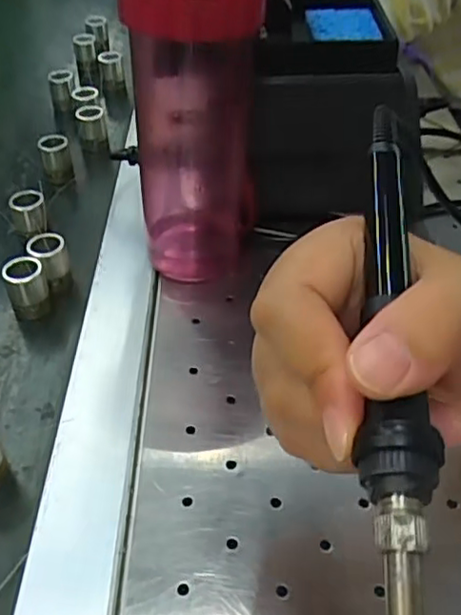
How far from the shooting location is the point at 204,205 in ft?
1.386

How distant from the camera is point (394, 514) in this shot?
0.148 m

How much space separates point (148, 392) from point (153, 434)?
25mm

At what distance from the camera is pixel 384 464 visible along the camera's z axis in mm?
152

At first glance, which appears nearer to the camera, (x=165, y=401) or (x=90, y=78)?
(x=165, y=401)

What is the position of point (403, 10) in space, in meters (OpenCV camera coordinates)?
(0.208, -0.357, 0.772)

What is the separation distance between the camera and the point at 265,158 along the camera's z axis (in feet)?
1.343

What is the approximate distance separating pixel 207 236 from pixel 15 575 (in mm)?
236

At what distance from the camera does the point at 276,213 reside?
0.432m

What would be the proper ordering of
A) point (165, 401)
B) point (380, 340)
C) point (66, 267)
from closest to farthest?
point (380, 340)
point (165, 401)
point (66, 267)

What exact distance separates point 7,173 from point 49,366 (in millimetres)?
253

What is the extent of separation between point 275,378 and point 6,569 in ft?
0.512

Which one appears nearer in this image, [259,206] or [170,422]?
[170,422]

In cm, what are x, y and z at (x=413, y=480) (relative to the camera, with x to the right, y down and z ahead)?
(4.3, 4.1, 15.0)

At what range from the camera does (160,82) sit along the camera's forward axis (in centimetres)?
37.0

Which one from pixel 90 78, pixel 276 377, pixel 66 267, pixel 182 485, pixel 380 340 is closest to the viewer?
pixel 380 340

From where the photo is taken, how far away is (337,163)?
0.411 m

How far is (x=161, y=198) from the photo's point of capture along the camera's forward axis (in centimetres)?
42.4

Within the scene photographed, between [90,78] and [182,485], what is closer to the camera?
[182,485]

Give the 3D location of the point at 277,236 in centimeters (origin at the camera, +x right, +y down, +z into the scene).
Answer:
(3.1, -4.7, 42.2)

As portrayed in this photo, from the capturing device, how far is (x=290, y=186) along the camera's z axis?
41.7 centimetres

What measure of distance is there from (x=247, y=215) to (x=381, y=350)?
11.07 inches

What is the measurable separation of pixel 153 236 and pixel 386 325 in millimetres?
271
